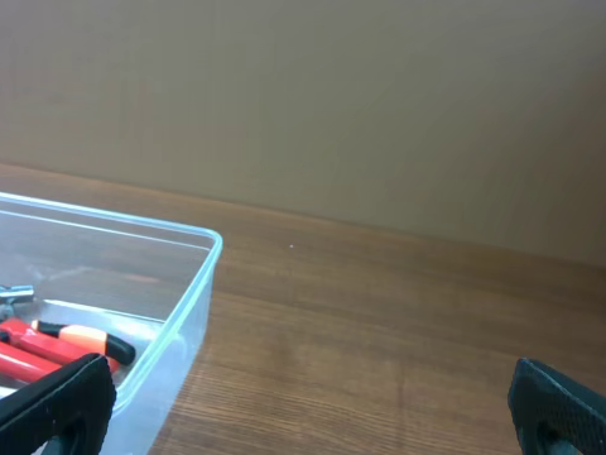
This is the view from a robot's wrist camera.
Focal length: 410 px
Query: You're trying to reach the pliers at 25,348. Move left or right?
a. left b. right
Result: a.
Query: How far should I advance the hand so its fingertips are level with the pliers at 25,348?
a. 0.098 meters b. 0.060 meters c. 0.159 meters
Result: c.
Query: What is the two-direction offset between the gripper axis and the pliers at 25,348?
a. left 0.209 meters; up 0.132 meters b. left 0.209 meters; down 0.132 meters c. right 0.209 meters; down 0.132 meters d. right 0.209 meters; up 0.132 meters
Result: b.
